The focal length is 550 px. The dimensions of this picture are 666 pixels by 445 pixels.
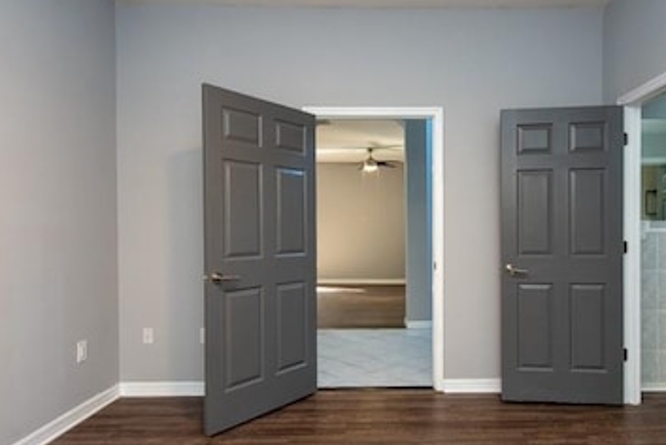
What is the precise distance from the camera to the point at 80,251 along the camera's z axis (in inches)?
143

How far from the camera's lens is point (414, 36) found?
402 centimetres

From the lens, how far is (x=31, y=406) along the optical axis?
3137 mm

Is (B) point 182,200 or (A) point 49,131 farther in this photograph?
(B) point 182,200

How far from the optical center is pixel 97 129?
386 centimetres

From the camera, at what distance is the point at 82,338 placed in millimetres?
3634

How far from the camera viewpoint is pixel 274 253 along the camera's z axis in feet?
12.2

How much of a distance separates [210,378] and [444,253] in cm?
181

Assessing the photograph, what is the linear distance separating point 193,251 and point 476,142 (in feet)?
7.21

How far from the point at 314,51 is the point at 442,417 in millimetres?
2684

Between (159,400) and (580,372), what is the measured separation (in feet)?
9.54

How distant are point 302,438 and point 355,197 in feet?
31.4

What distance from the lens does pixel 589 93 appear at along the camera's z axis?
3.92 m

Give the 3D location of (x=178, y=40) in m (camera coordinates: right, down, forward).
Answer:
(-1.08, -1.30, 4.10)

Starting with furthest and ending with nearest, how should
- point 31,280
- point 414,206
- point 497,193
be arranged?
point 414,206
point 497,193
point 31,280

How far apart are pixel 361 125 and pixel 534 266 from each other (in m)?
4.85

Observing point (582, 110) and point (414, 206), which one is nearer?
point (582, 110)

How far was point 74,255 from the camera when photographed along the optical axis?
3557mm

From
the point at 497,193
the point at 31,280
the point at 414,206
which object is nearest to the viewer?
the point at 31,280

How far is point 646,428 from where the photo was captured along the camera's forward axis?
3080mm

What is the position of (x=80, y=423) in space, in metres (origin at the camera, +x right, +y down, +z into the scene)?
(-1.54, 1.24, 3.55)

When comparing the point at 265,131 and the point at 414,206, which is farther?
the point at 414,206

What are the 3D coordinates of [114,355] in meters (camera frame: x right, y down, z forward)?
(-1.52, 0.94, 4.04)
